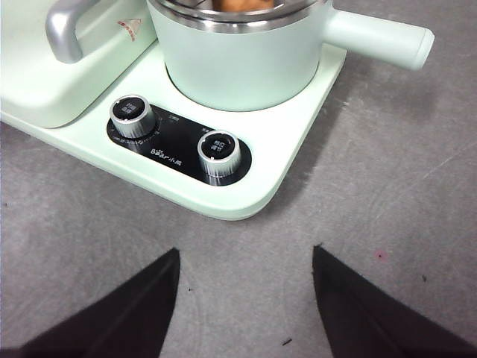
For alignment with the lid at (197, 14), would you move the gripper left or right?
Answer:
left
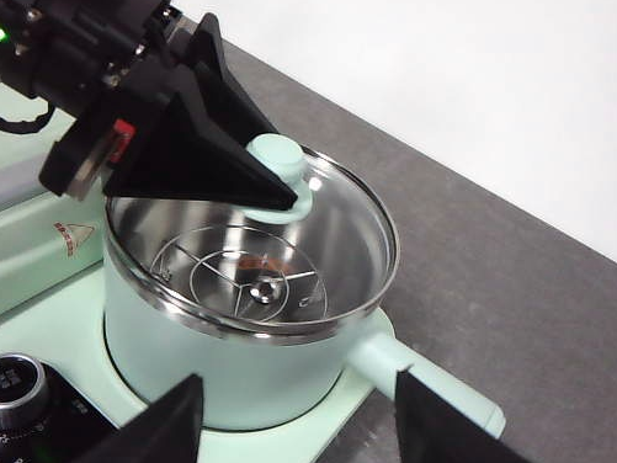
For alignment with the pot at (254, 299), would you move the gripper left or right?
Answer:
left
